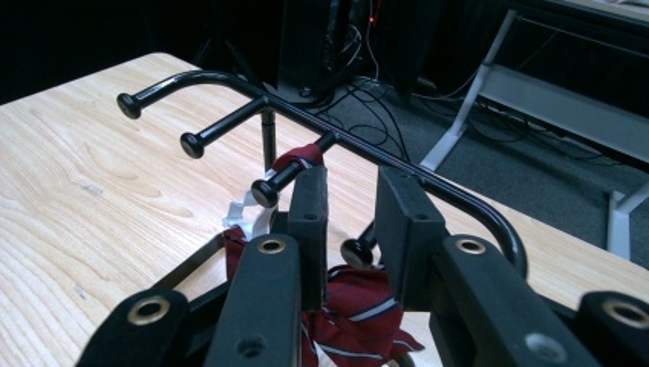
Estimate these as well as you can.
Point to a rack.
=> (230, 81)
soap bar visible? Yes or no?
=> No
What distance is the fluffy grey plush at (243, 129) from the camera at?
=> Not visible
